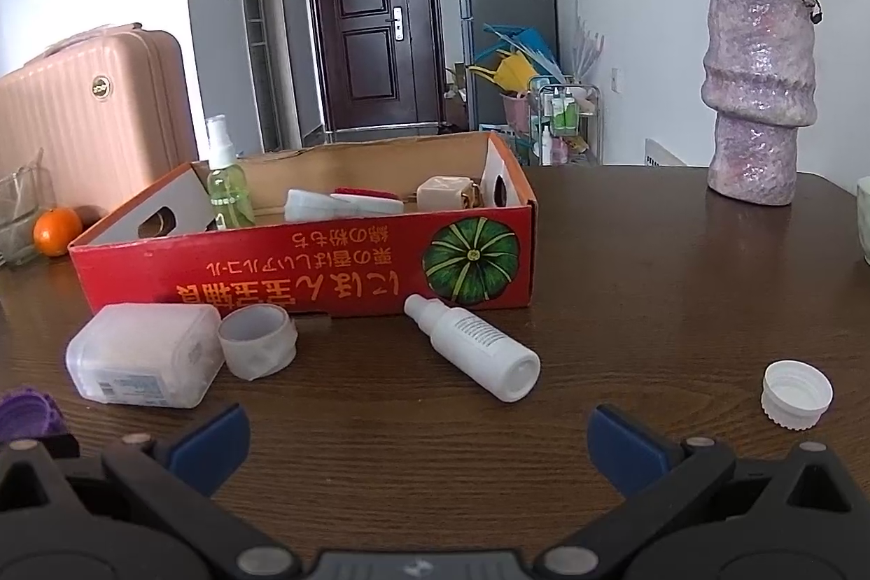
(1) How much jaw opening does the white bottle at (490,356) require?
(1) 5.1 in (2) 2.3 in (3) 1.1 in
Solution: 3
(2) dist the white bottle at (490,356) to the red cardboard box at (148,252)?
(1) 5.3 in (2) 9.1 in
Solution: 2
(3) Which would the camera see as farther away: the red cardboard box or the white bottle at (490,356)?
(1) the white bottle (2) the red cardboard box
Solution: 2
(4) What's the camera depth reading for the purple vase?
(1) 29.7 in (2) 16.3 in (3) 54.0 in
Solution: 2
